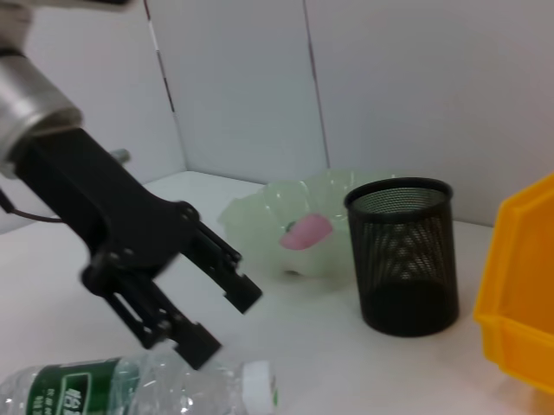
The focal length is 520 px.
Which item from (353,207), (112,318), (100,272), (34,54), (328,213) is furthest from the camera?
(34,54)

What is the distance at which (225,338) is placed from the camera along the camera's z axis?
1.471 feet

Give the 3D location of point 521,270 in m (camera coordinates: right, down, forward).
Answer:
(0.144, 0.037, 0.320)

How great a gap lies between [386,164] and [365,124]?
0.06m

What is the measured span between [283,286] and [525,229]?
25.8 centimetres

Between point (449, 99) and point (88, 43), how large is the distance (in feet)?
1.99

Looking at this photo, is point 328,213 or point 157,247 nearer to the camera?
point 157,247

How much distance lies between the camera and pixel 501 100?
0.51 metres

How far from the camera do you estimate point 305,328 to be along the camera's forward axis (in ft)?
1.45

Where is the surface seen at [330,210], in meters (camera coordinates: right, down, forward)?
(0.058, 0.002, 0.644)

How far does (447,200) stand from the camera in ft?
1.24

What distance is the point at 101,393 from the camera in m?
0.32

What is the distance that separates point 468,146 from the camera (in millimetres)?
550

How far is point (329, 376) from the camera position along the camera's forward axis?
1.240 ft

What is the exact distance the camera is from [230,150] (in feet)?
2.93

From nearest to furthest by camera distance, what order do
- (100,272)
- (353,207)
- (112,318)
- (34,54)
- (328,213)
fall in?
1. (100,272)
2. (353,207)
3. (112,318)
4. (328,213)
5. (34,54)

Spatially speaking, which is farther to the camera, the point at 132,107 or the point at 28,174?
the point at 132,107

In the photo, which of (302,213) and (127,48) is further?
(127,48)

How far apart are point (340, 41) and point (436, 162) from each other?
0.603 feet

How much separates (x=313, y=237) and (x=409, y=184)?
120 mm

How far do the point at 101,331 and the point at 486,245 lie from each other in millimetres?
384

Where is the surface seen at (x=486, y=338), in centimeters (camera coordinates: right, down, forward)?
(12.1, 7.8, 31.6)

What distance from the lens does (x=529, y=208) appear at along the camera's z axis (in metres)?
0.31
